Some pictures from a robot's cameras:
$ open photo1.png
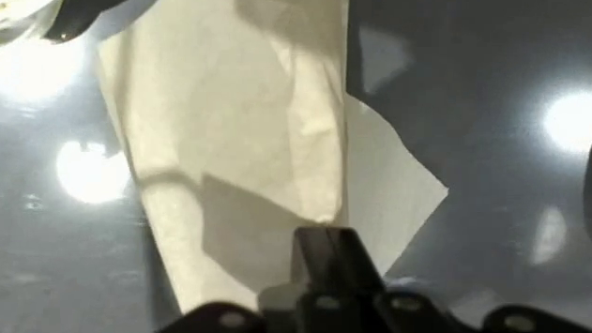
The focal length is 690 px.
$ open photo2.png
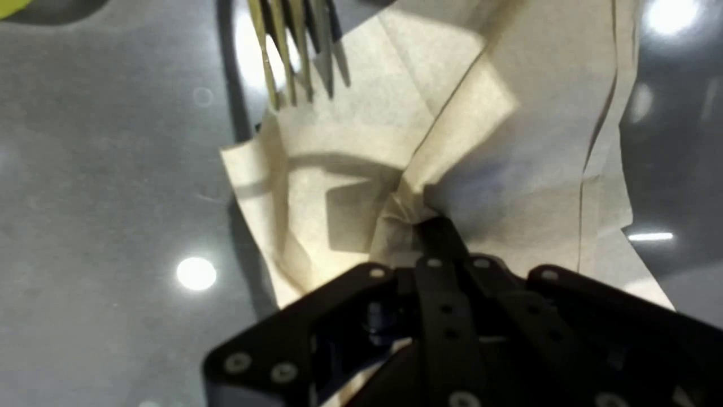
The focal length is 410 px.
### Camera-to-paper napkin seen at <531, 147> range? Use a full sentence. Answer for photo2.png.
The depth of the paper napkin seen at <531, 147> is 155 millimetres.

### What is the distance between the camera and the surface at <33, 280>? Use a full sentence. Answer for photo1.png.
The camera sees the surface at <33, 280> at a depth of 342 millimetres.

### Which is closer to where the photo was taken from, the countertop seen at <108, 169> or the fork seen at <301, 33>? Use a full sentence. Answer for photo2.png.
Of the countertop seen at <108, 169> and the fork seen at <301, 33>, the lower depth value goes to the fork.

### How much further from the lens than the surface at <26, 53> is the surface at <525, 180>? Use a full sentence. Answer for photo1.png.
Depth-wise, the surface at <525, 180> exceeds the surface at <26, 53> by 60 millimetres.

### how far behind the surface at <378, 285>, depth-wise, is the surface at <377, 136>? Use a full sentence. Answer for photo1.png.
Along the optical axis, the surface at <377, 136> is offset behind the surface at <378, 285> by 217 millimetres.

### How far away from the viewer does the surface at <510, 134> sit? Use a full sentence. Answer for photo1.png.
Along the camera's viewing axis, the surface at <510, 134> is 371 millimetres out.

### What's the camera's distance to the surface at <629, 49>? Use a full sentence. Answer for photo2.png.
In camera coordinates, the surface at <629, 49> has a depth of 143 millimetres.

